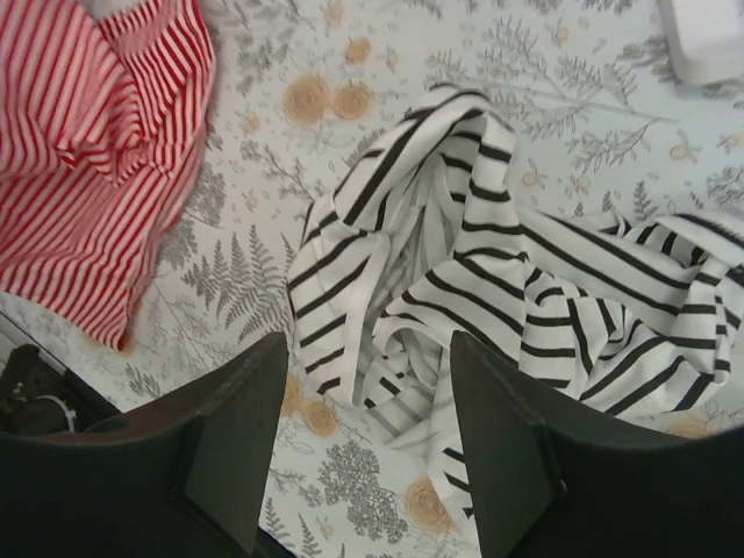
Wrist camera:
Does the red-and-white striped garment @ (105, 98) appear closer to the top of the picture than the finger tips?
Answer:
yes
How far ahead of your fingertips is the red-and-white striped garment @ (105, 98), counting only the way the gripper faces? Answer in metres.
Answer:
about 0.292 m
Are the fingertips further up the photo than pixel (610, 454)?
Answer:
yes
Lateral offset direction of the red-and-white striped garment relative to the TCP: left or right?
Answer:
left
